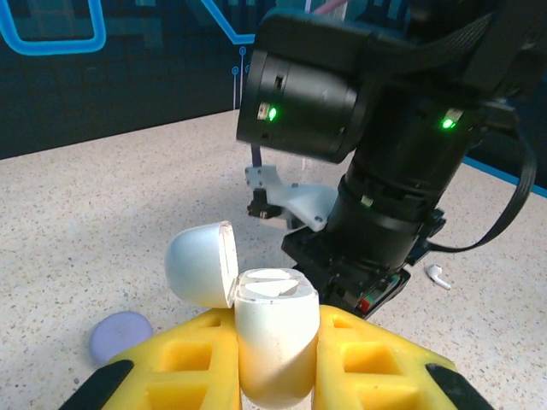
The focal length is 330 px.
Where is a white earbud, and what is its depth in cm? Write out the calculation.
Position in the image: (433, 271)
Endpoints: (429, 266), (450, 287)
Apparent span = √((450 − 429)² + (287 − 266)²) = 30 px
True span ≈ 3.3 cm
Distance = focal length × true span / apparent span = 330 × 3.3 / 30 = 36.3 cm
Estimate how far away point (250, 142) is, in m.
0.169
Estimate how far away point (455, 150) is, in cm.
16.5
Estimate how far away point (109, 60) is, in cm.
53.8
